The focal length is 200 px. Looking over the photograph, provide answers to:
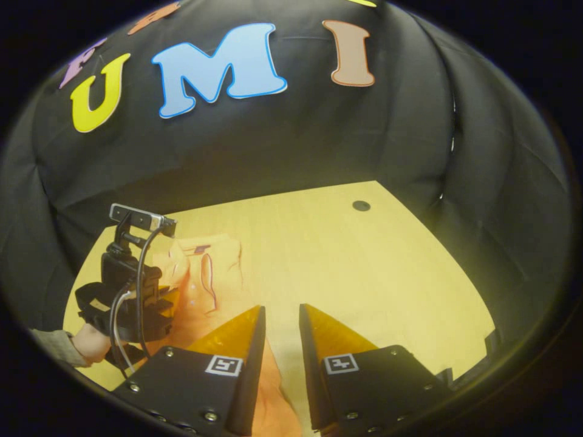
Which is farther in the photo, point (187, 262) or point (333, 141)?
point (333, 141)

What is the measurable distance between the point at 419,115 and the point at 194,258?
0.851 m

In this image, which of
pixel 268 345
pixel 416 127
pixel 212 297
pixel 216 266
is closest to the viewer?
pixel 268 345

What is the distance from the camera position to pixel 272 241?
0.471 metres

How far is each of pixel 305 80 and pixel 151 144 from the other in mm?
496

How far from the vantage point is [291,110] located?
47.4 centimetres

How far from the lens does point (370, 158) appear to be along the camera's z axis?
622 millimetres

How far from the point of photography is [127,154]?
424 millimetres

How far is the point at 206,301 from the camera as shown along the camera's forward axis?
31.8 cm

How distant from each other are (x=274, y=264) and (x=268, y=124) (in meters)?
0.427

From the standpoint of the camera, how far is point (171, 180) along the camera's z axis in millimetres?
533

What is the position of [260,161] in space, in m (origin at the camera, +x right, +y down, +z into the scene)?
(-0.094, -0.198, 0.570)

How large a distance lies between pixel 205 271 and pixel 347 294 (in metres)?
0.298

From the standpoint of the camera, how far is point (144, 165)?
0.471 meters

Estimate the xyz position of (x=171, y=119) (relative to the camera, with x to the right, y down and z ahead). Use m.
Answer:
(-0.336, -0.324, 0.409)

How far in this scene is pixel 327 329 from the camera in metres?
0.106

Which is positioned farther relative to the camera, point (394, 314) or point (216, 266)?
point (216, 266)

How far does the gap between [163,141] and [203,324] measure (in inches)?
21.80

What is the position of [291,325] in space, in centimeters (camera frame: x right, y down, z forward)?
(0.2, 20.2, 28.1)

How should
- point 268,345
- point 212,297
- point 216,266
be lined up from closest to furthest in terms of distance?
point 268,345, point 212,297, point 216,266

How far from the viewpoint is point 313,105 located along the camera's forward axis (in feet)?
1.552

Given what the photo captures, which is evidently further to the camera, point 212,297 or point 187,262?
point 187,262

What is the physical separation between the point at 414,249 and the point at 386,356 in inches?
16.44
